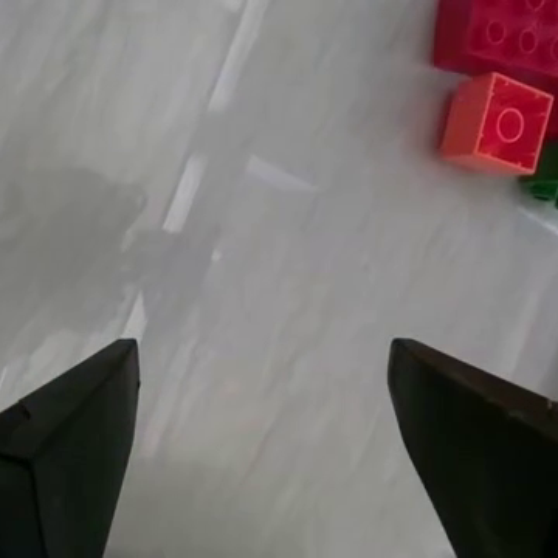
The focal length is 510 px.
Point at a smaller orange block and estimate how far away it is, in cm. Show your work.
Position in the image: (501, 109)
Endpoints: (448, 111), (542, 136)
Apparent size = √((542 − 448)² + (136 − 111)²) = 97 px
Physical size ≈ 3.9 cm
Depth = focal length × physical size / apparent size = 510 × 3.9 / 97 = 20.5 cm
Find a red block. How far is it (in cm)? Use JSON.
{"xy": [526, 39], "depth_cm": 20.0}
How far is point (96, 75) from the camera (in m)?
0.174
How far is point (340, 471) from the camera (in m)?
0.229
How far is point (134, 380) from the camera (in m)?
0.110
